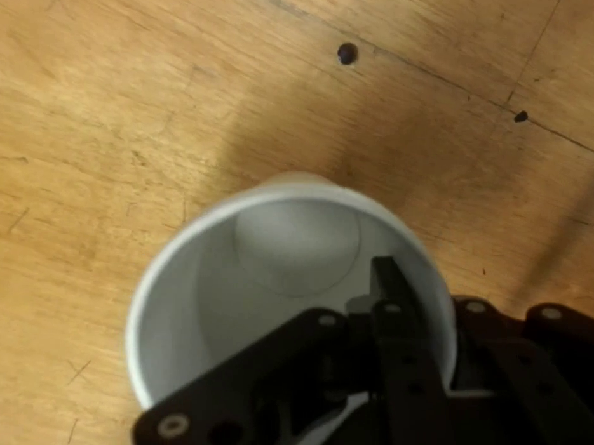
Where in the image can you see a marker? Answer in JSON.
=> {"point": null}
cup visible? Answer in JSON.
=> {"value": true}
